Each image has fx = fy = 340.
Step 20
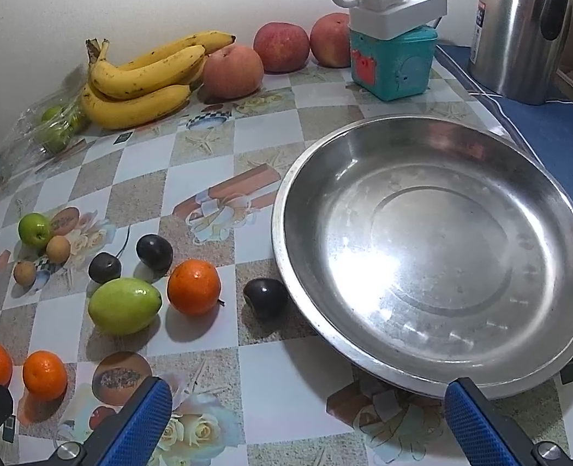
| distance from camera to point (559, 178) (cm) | 25.4 |
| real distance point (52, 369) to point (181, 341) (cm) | 10.2 |
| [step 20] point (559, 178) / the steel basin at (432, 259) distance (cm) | 19.4 |
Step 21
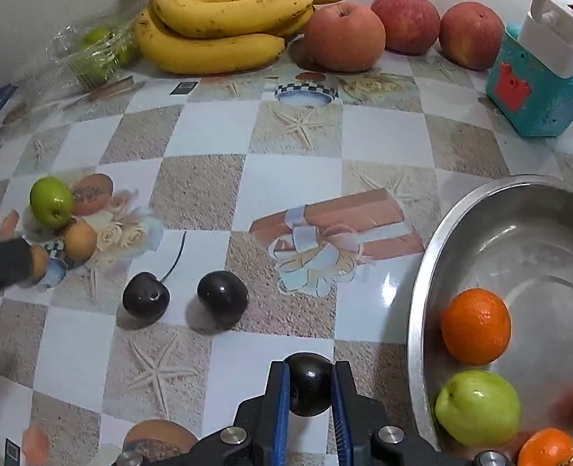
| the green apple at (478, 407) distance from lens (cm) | 11.3 |
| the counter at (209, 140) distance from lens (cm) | 24.5 |
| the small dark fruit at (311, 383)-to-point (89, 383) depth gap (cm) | 4.9 |
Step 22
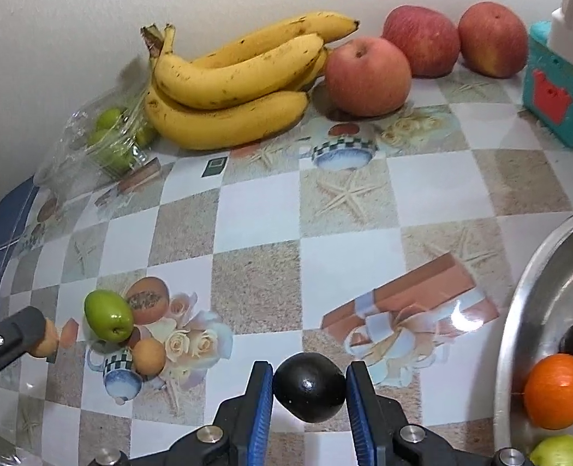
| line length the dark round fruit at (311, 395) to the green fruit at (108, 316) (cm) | 17.8 |
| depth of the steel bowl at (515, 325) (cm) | 12.8 |
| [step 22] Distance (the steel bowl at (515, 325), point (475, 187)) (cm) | 10.9 |
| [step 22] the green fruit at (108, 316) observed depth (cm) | 21.6 |
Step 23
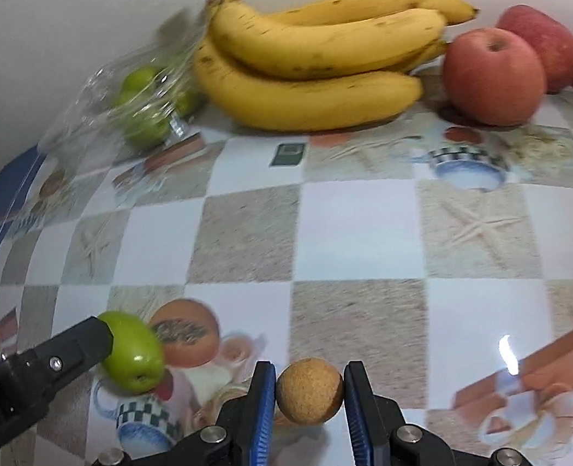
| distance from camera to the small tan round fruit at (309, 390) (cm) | 10.4 |
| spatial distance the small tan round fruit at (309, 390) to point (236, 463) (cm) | 4.4 |
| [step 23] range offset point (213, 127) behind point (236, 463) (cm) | 20.5 |
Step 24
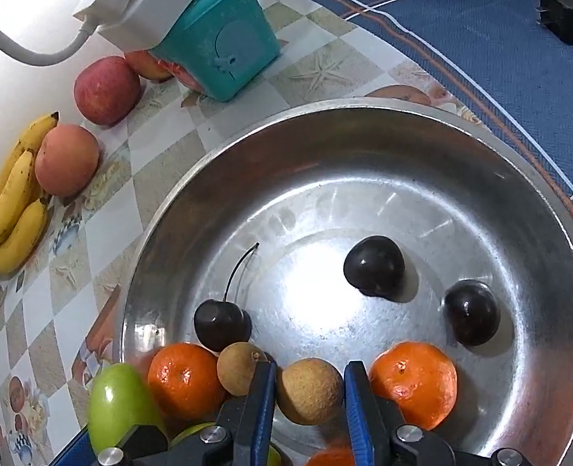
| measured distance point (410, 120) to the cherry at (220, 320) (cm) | 13.3 |
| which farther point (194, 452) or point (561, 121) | point (561, 121) |
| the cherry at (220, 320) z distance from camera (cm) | 15.9 |
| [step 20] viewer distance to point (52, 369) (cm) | 17.9 |
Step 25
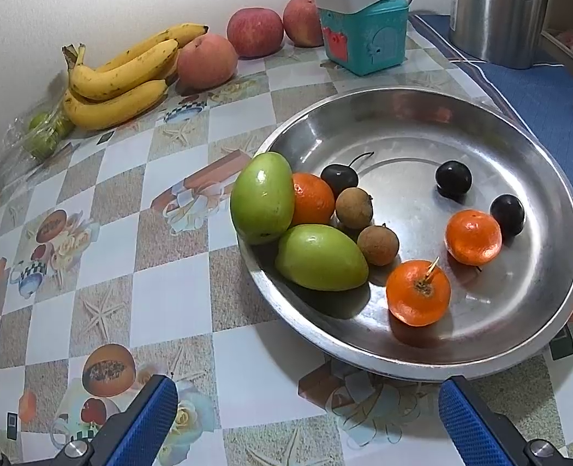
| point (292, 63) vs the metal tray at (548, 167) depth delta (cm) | 18.4 |
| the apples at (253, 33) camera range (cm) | 36.8 |
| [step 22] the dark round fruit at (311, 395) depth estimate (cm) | 10.5 |
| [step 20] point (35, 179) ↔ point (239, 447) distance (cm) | 43.2 |
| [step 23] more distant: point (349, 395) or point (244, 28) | point (244, 28) |
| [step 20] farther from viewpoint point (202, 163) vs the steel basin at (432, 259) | point (202, 163) |
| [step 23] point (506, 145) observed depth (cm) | 17.9 |
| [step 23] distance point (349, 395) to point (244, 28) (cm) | 22.6 |
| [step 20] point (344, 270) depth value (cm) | 22.0 |
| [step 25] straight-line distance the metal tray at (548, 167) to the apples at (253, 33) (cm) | 35.4 |
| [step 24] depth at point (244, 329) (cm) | 16.6 |
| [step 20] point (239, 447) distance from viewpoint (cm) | 15.9 |
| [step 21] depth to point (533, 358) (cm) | 15.1 |
